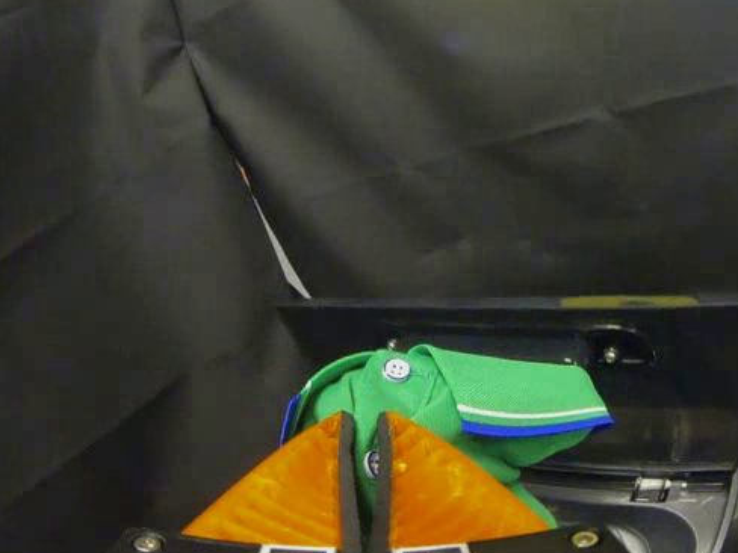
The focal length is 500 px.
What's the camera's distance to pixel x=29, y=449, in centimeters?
59.4
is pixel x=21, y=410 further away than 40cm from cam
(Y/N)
Y.
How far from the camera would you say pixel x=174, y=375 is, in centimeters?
75.9
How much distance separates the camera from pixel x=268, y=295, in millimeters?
836
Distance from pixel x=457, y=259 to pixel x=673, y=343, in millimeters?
602
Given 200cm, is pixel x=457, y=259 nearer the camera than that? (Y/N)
Y.
